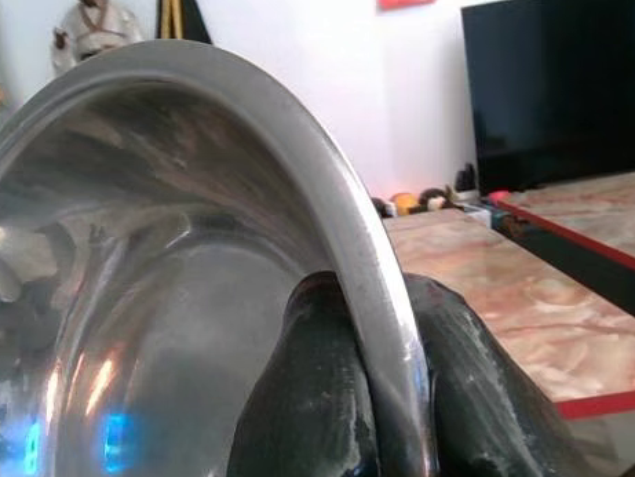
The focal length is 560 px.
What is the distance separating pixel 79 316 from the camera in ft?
0.516

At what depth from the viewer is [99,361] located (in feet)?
0.514

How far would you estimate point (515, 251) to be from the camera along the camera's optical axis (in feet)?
3.006

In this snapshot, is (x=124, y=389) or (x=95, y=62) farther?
(x=124, y=389)

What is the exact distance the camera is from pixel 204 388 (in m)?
0.138

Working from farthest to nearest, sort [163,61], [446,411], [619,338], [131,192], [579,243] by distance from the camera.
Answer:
1. [579,243]
2. [619,338]
3. [131,192]
4. [163,61]
5. [446,411]

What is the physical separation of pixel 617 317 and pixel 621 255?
0.273 meters

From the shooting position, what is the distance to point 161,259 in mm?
149

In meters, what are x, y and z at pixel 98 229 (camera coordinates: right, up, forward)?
(-0.059, 0.002, 0.150)

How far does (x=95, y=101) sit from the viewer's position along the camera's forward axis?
11.4cm

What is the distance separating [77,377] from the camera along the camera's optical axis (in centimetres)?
15.8

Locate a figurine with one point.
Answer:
[90,11]

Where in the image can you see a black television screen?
(608,73)

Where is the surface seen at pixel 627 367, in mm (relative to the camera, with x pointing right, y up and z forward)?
(275, -114, 495)

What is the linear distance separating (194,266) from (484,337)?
90 millimetres

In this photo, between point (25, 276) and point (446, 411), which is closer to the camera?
point (446, 411)

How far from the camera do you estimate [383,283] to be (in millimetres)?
68

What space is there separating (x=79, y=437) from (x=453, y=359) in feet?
0.426
